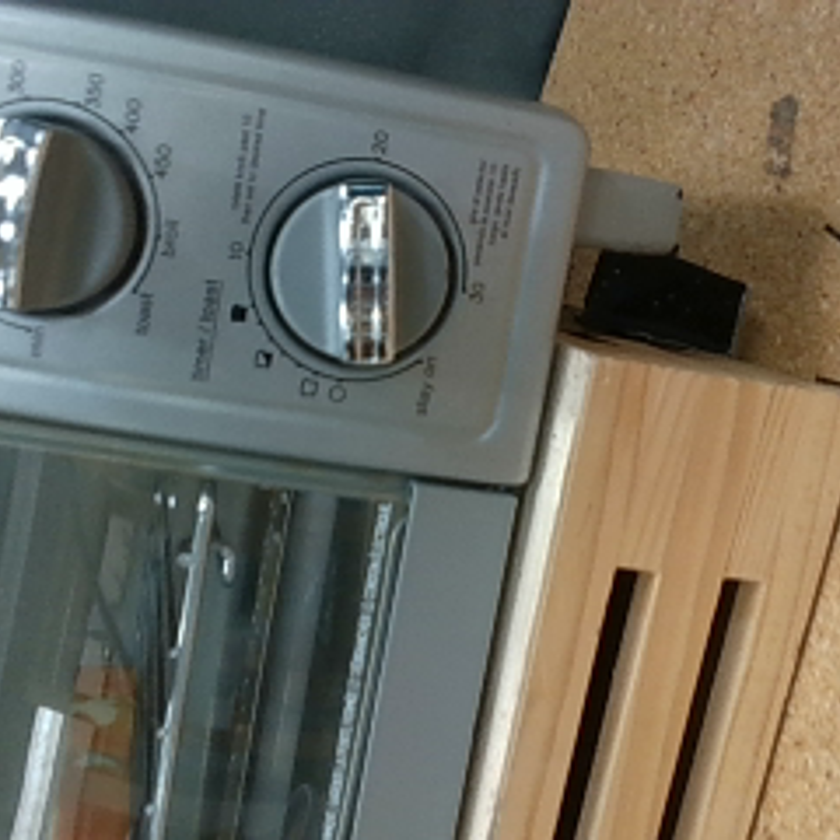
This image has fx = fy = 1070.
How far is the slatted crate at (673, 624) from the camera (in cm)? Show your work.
True size ~ 6.9 cm
Opposite edges: (514, 581), (804, 645)
Size in pixels = sqrt((804 - 514)**2 + (645 - 581)**2) = 297 px
Distance = focal length * true size / size in pixels = 1070 * 6.9 / 297 = 24.9 cm
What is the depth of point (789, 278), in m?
0.27
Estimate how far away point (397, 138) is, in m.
0.21
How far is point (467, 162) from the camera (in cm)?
21.1
